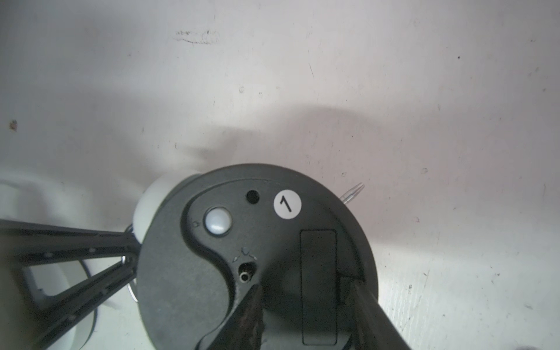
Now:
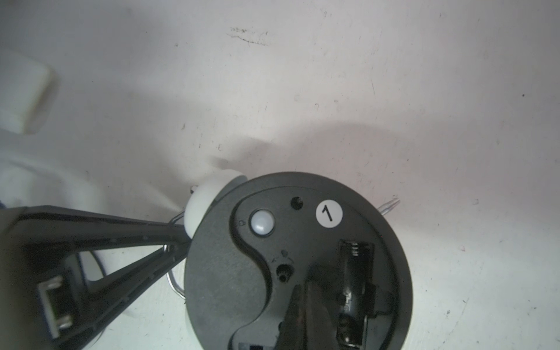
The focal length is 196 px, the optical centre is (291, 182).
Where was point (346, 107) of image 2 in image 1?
[288, 92]
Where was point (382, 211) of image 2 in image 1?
[332, 189]
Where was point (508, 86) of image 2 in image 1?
[444, 49]
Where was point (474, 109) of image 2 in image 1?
[413, 77]
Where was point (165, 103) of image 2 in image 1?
[124, 111]
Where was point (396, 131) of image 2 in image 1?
[337, 109]
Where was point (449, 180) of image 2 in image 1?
[395, 151]
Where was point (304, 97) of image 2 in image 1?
[248, 88]
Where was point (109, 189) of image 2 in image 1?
[83, 197]
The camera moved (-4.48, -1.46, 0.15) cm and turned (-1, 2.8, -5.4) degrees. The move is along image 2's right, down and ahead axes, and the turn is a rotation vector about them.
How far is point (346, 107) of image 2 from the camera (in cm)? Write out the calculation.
In image 1: (288, 92)
Lens distortion: small, but non-square pixels can throw off triangulation
Estimated depth ≈ 14.7 cm
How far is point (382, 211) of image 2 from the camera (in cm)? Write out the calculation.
In image 1: (332, 189)
Lens distortion: small
Corrected for the turn = (332, 189) rotated by (1, -2.8, 5.4) degrees = (321, 189)
Parallax in x = 321 − 382 = -61 px
Pixels from centre = 321 − 291 = 30 px
Depth = (focal length × move right − pixels from centre × move ahead) ÷ parallax = (196 × (-4.48) − 30 × 0.15) ÷ (-61) = (-878.08 − 4.5) ÷ (-61) = -882.58 ÷ (-61) = 14.5 cm
